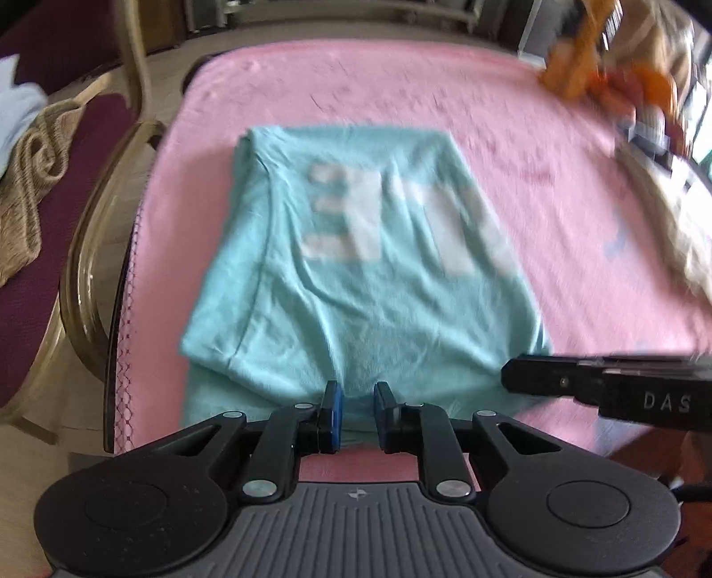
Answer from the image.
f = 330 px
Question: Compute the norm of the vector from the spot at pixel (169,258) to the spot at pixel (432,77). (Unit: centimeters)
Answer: Around 37.7 cm.

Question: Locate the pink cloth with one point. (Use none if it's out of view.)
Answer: (556,214)

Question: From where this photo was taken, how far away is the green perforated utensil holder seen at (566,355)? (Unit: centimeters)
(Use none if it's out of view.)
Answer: none

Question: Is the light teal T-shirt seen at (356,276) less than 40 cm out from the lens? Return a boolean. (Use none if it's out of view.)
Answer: True

